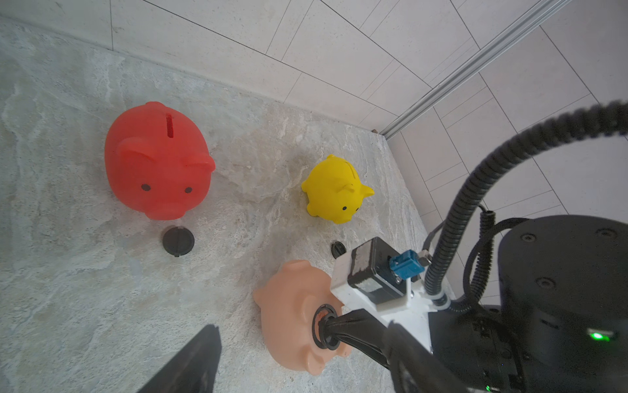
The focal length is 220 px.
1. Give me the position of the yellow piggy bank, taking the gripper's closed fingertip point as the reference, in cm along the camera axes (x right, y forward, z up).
(4.8, 28.6, 8.3)
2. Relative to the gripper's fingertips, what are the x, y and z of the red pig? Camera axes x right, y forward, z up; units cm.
(-14.0, 11.8, 8.8)
